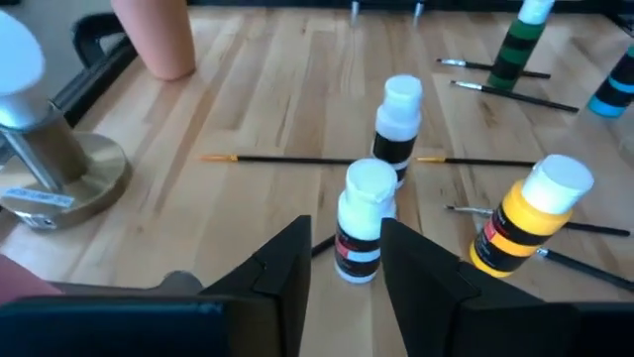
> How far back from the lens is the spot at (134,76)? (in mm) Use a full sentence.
The camera sees the spot at (134,76) at a depth of 418 millimeters.
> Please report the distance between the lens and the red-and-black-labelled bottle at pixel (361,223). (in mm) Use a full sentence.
The camera sees the red-and-black-labelled bottle at pixel (361,223) at a depth of 177 millimeters.
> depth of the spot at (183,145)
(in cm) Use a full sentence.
The spot at (183,145) lies at roughly 33.1 centimeters from the camera.
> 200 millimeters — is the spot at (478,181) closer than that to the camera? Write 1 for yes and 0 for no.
0
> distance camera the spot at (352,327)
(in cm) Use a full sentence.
The depth of the spot at (352,327) is 21.3 centimeters.
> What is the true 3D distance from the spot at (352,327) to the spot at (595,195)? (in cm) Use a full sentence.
A straight line from the spot at (352,327) to the spot at (595,195) would be 25.0 centimeters long.
